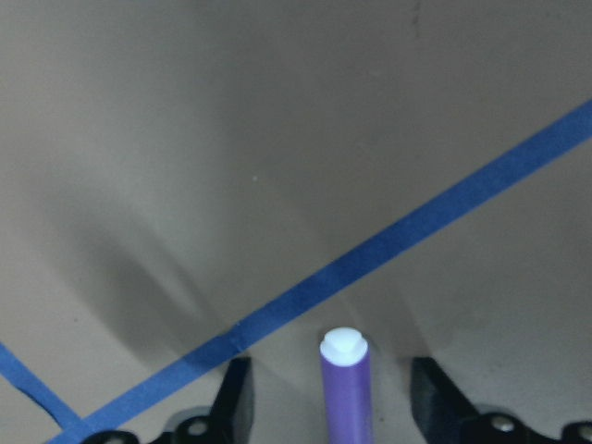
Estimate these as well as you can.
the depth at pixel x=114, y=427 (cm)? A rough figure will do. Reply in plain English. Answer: Roughly 16 centimetres.
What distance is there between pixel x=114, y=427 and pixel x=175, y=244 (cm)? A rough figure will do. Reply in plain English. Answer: They're about 8 centimetres apart.
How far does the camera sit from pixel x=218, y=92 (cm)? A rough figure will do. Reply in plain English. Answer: I'd estimate 12 centimetres.
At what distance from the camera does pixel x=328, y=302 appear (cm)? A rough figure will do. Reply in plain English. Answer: Depth: 14 centimetres.
